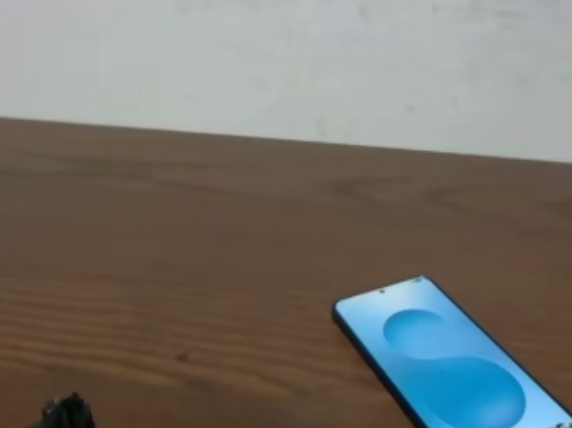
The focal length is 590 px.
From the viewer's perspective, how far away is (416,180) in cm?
54.6

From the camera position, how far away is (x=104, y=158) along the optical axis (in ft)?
1.904

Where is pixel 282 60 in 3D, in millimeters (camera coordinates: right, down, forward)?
(-2, -150, 589)

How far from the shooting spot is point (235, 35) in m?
0.585

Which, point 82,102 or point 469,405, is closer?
point 469,405

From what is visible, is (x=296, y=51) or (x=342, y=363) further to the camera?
(x=296, y=51)

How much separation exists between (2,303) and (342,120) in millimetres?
358

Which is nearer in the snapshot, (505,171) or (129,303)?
(129,303)

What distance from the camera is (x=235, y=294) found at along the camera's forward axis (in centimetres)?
39.7

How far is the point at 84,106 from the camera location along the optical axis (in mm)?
648

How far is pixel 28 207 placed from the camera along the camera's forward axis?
49.9cm

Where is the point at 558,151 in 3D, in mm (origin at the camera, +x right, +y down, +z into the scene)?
(283, -66, 589)

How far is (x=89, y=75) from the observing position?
631 millimetres

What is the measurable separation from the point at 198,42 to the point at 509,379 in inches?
17.11

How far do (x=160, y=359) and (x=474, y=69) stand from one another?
0.404 metres

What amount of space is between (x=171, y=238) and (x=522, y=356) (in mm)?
265

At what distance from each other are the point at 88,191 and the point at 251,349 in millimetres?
248

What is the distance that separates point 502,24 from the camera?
53.9cm

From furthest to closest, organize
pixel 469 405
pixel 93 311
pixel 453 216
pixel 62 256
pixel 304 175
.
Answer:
pixel 304 175 → pixel 453 216 → pixel 62 256 → pixel 93 311 → pixel 469 405

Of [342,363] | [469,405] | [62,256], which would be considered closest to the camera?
[469,405]

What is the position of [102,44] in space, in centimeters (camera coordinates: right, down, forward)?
(-17.9, -16.7, 61.2)

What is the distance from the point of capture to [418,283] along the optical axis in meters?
0.391

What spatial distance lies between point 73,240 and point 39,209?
2.44 inches
